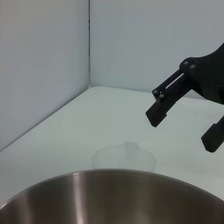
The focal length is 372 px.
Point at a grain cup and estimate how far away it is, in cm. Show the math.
Pixel: (123, 158)
Endpoints: (94, 154), (154, 157)
Size in pixels = √((154 - 94)² + (157 - 154)²) = 60 px
Real size ≈ 9.1 cm
Depth = focal length × real size / size in pixels = 372 × 9.1 / 60 = 56.4 cm
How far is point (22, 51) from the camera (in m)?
0.60
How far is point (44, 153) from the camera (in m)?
0.59
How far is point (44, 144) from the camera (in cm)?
62.3
